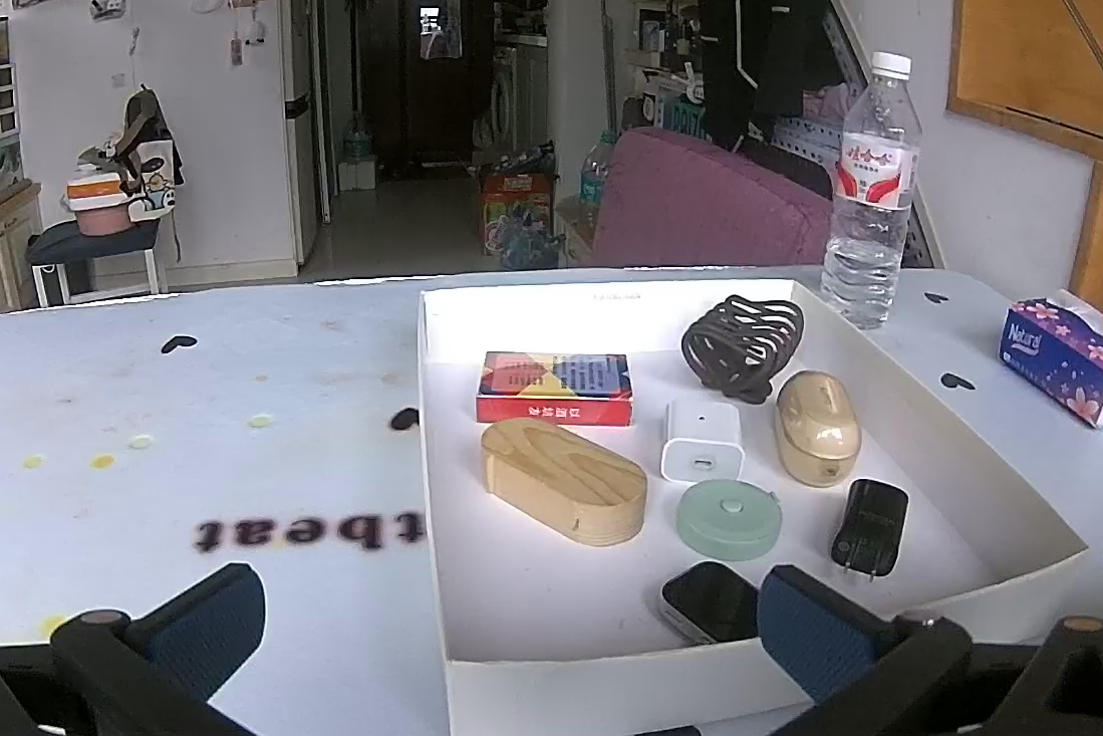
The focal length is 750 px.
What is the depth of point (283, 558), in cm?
32.8
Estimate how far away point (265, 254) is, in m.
2.807
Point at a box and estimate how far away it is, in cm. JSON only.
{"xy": [1095, 368], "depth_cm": 41.3}
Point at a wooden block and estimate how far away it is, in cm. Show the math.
Position in the image: (582, 490)
Opposite edges: (482, 440), (643, 520)
Apparent size = √((643 − 482)² + (520 − 440)²) = 180 px
Real size ≈ 8.9 cm
Distance = focal length × real size / apparent size = 750 × 8.9 / 180 = 37.1 cm
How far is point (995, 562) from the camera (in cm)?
30.6
